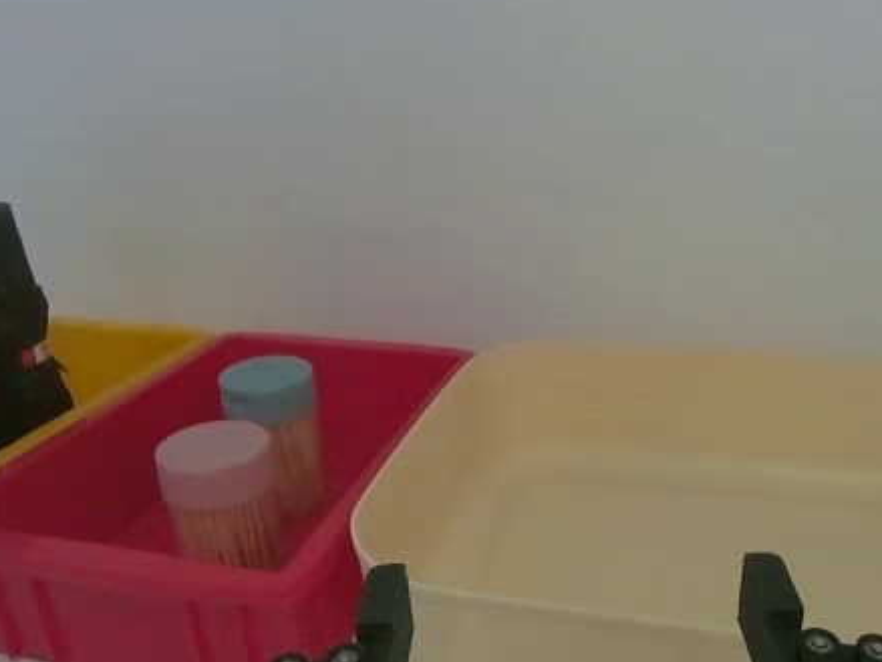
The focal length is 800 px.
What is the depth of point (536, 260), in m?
0.538
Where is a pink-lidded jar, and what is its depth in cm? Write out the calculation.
Location: (218, 463)
Opposite edges: (168, 506), (275, 490)
Size in the image = √((275 - 168)² + (506 - 490)²) = 108 px
Physical size ≈ 4.6 cm
Distance = focal length × physical size / size in the image = 800 × 4.6 / 108 = 34.1 cm
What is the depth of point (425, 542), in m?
0.397
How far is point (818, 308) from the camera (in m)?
0.517
